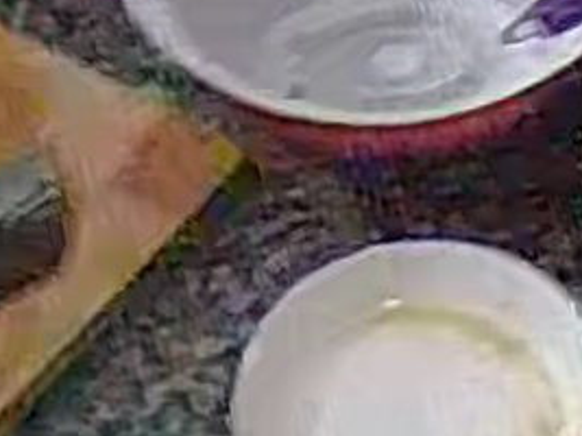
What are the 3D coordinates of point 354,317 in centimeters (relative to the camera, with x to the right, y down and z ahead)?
(3.2, 5.0, 85.3)

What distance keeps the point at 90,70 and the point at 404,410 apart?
0.274 metres

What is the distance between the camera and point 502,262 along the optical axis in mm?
842

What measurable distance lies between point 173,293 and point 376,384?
4.83 inches

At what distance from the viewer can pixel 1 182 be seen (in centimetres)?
93.7

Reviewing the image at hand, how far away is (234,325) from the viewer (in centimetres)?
86.5

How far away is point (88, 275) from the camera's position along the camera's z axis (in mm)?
896

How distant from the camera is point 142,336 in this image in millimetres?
870

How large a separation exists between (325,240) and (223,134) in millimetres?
82

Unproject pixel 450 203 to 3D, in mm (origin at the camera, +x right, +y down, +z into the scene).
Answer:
(80, -7, 854)

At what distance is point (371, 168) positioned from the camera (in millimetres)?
877

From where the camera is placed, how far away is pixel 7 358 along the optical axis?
2.857 ft

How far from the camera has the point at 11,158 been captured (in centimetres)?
94.2

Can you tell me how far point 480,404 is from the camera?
0.815 metres

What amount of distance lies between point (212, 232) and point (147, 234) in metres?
0.035

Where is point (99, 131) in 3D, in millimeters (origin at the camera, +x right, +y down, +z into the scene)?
(-104, -47, 937)

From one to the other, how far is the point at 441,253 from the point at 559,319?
6.9cm

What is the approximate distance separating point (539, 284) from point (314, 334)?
11.5 cm
